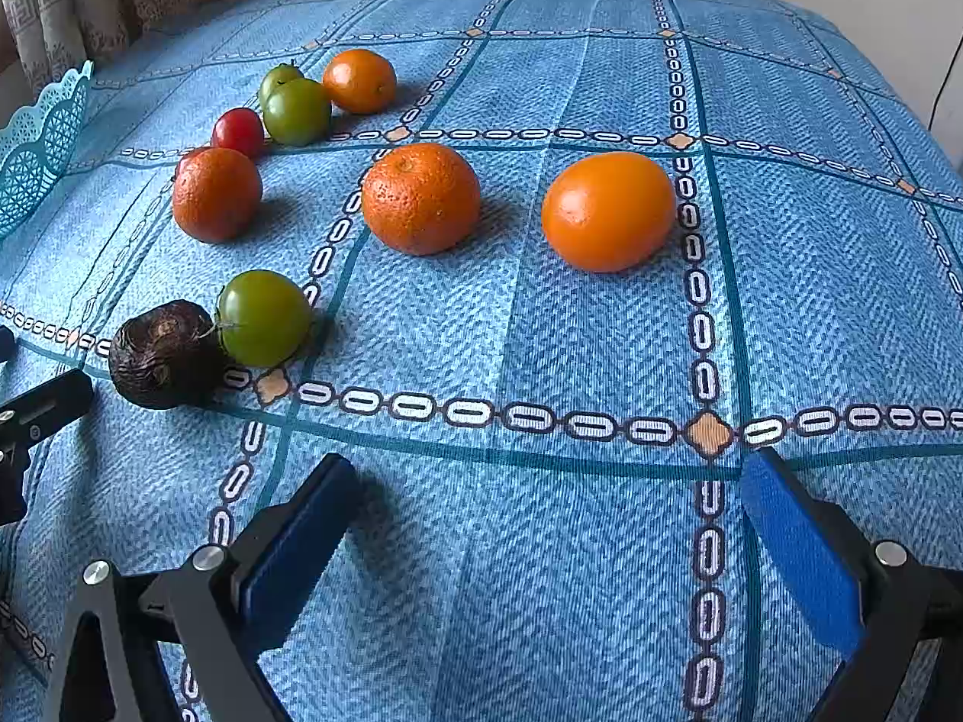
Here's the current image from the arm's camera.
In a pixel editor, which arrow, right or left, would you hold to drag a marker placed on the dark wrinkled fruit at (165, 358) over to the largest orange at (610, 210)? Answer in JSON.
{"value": "right"}
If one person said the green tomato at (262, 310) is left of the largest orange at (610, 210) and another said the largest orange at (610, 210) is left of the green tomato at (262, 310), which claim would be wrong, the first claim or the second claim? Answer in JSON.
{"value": "the second claim"}
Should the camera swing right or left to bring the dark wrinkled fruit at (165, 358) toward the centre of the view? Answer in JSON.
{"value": "left"}
